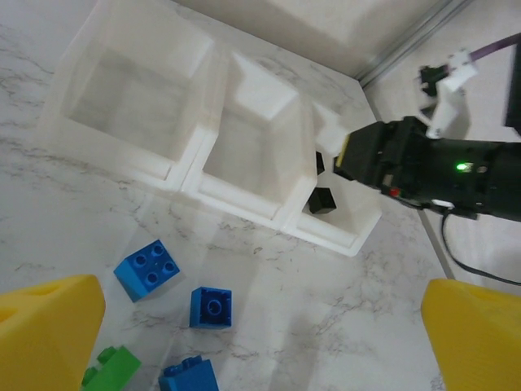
- I'm curious how wide the studded blue brick near (151,266) is.
- Roughly 3.1 cm.
- What's the distance between the studded blue brick near (151,266) and the green lego near (120,364)?
- Somewhere around 6.8 cm.
- Identify the one closer to the camera: the green lego near (120,364) or the studded blue brick near (151,266).
- It's the green lego.
- Longest visible extent of the studded blue brick near (151,266)?
- I'd say 4.6 cm.
